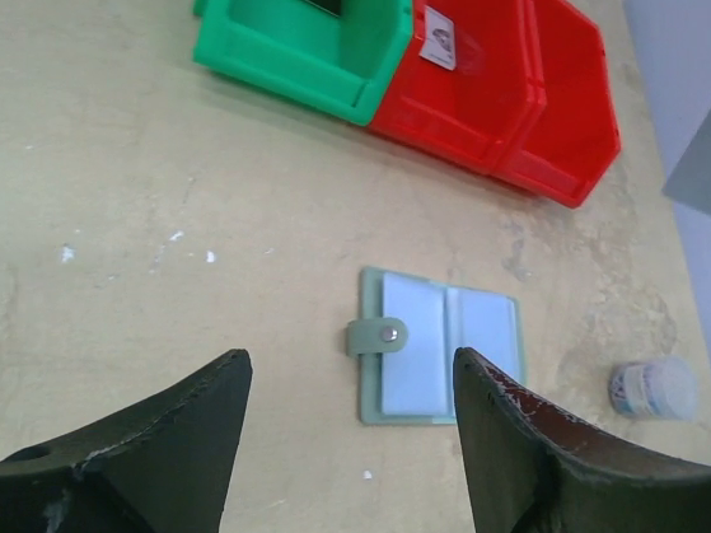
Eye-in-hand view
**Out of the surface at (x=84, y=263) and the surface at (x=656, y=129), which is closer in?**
the surface at (x=84, y=263)

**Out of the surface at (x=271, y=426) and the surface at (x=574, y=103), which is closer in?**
the surface at (x=271, y=426)

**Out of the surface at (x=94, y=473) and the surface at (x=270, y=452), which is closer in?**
the surface at (x=94, y=473)

